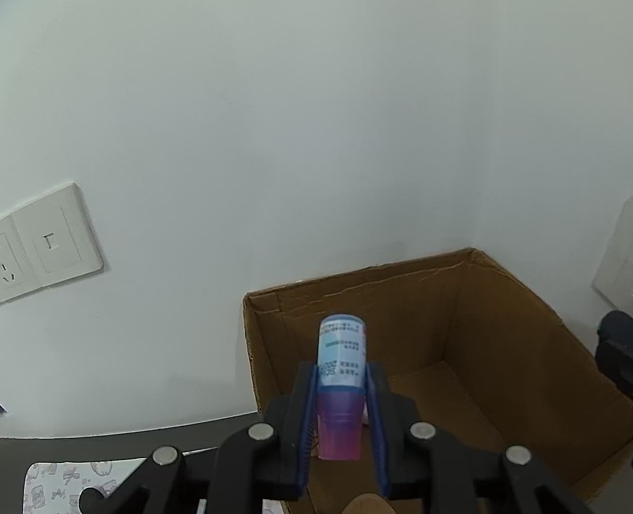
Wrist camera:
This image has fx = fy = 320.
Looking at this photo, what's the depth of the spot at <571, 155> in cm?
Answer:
Approx. 18.5 centimetres.
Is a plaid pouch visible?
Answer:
No.
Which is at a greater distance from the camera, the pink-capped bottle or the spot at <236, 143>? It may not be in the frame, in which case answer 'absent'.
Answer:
The spot at <236, 143>.
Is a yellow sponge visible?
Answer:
No.
